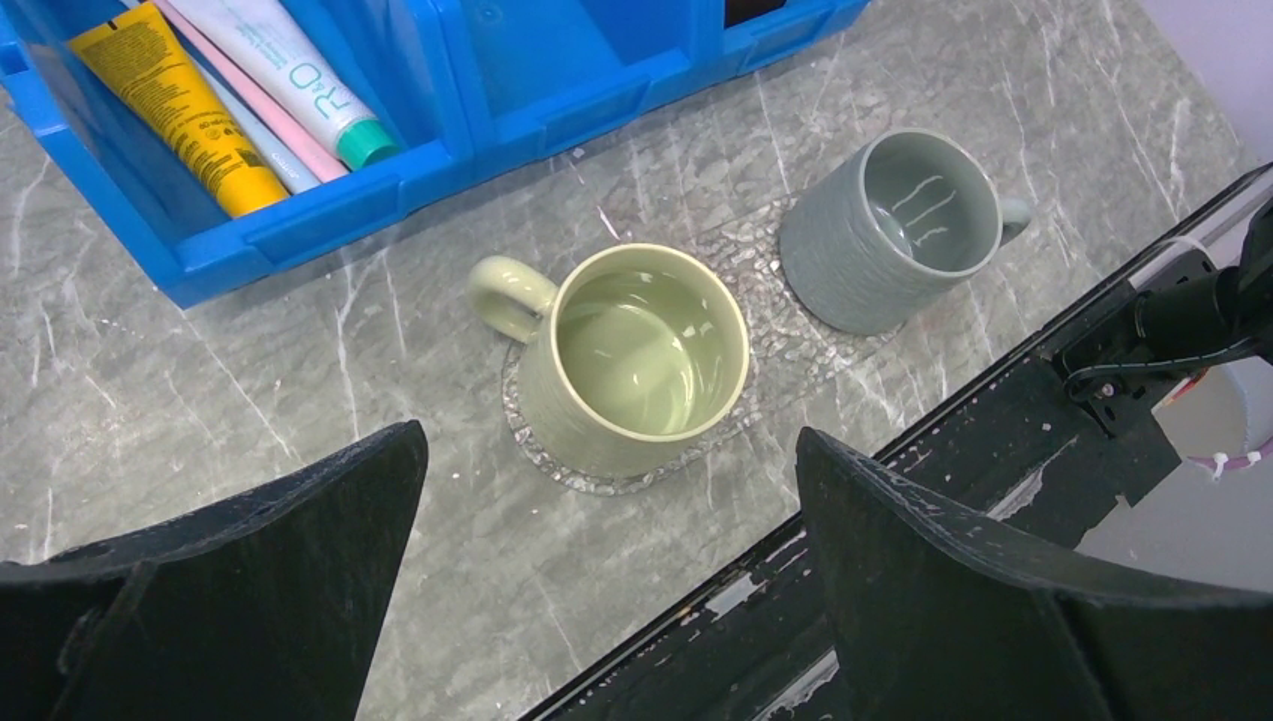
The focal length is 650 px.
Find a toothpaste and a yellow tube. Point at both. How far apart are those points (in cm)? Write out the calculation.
Toothpaste: pixel (284, 69), depth ≈ 33.7 cm
Yellow tube: pixel (173, 104), depth ≈ 31.8 cm
Gap across the image ≈ 5.2 cm
Depth gap = 33.7 − 31.8 = 1.9 cm
Total distance = √(gap across the image² + depth gap²) = √(5.2² + 1.9²) = 5.5 cm
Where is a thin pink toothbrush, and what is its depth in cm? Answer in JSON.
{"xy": [290, 131], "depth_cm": 34.5}
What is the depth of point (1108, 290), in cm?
49.9
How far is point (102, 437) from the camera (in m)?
0.30
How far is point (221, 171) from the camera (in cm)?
31.1
